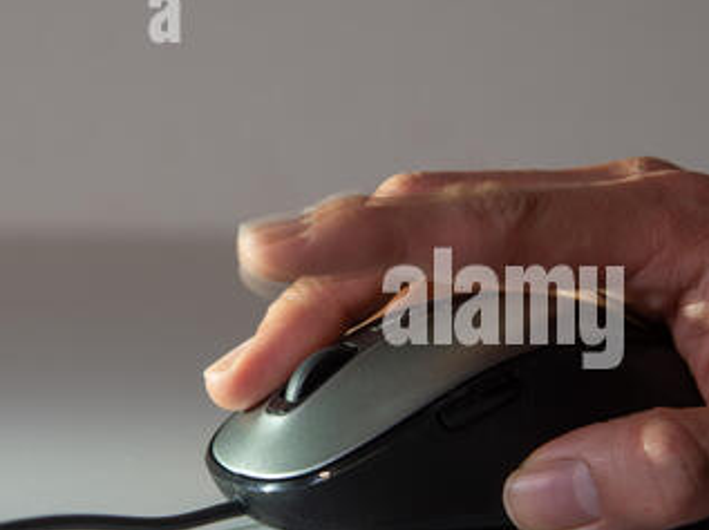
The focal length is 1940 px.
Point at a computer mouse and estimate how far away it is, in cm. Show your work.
Pixel: (426, 423)
Opposite edges: (215, 477), (681, 361)
Span in pixels = √((681 − 215)² + (477 − 361)²) = 480 px
Physical span ≈ 9.8 cm
Depth = focal length × physical span / span in pixels = 1940 × 9.8 / 480 = 39.6 cm
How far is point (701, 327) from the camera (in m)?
0.412
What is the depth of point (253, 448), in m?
0.401
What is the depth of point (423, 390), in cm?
39.3
